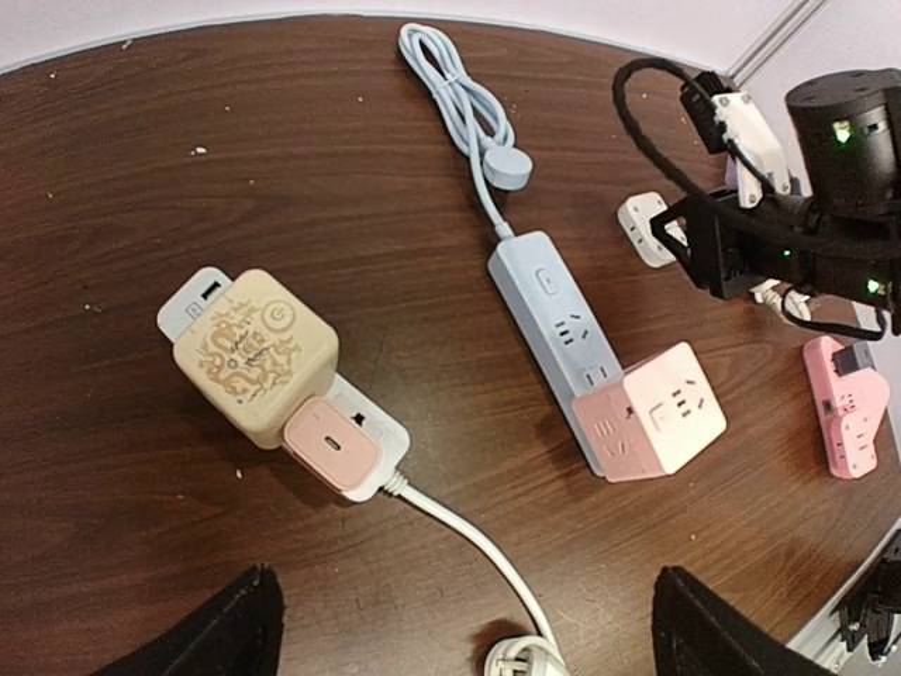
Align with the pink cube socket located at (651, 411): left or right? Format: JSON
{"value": "right"}

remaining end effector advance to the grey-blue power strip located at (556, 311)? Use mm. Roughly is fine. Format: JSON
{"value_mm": 228}

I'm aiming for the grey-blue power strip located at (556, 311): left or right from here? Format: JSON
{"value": "right"}

